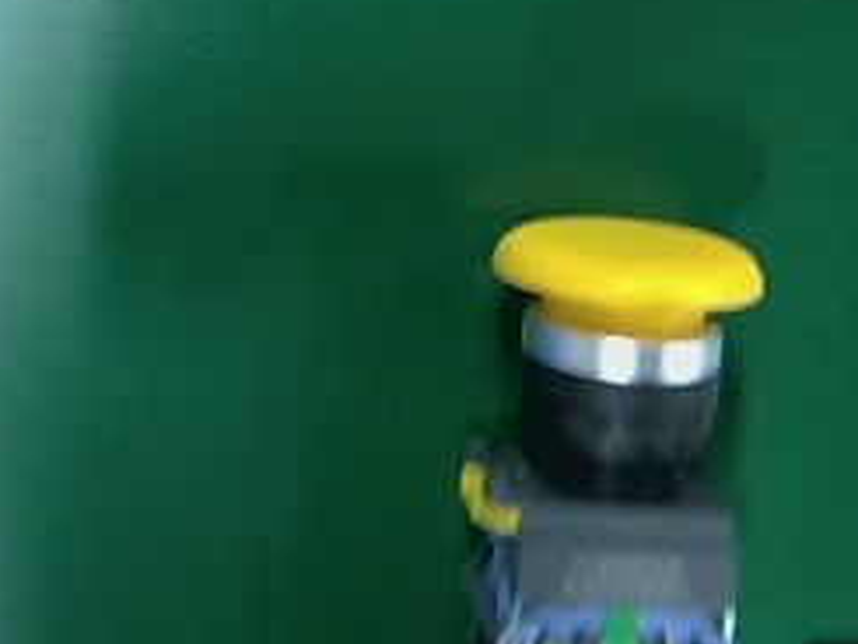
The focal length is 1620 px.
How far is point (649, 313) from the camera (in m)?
0.255
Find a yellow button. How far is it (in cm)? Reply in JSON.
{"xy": [632, 278], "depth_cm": 25.4}
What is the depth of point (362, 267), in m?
0.268
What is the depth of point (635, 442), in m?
0.255
